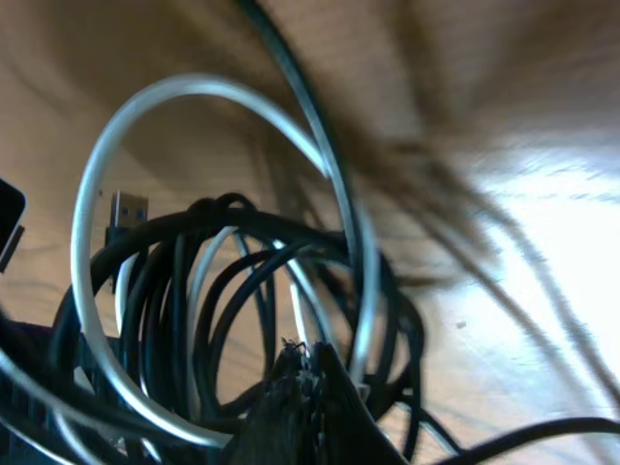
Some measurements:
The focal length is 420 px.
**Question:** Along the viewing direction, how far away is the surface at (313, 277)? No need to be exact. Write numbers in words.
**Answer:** Nineteen centimetres

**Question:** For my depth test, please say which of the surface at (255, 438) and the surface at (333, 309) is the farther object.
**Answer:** The surface at (333, 309)

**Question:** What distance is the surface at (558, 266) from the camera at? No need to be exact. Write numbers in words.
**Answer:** Thirteen centimetres

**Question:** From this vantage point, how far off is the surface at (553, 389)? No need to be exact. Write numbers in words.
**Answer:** Fifteen centimetres

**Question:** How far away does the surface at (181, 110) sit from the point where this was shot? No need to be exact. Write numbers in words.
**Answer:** Twenty centimetres

